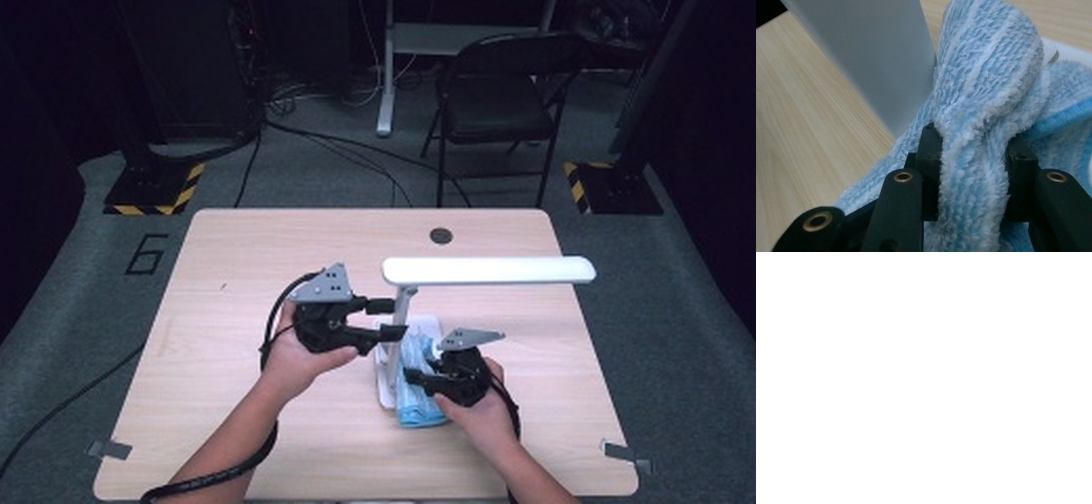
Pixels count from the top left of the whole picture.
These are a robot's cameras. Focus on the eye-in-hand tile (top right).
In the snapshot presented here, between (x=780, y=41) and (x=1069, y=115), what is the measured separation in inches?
16.01

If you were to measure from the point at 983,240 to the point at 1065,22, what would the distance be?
225 millimetres

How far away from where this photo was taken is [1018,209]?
0.072 meters

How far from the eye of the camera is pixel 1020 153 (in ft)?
0.232

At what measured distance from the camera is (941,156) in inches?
2.91

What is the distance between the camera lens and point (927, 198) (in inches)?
2.91

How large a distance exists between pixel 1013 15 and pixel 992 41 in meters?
0.014

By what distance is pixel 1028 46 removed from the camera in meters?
0.080

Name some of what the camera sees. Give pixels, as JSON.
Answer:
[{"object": "post", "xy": [876, 58]}]

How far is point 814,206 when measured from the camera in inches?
6.94

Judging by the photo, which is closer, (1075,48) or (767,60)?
(1075,48)

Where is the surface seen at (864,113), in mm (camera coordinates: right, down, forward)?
(-54, -12, 217)

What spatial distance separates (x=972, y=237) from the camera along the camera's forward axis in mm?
68

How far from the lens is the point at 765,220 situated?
0.182 m

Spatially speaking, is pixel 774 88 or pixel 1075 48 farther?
pixel 774 88

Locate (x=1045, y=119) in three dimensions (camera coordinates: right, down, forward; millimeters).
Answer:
(47, -3, 83)

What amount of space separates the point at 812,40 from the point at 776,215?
0.805 feet

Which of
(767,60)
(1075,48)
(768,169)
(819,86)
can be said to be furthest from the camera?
(767,60)
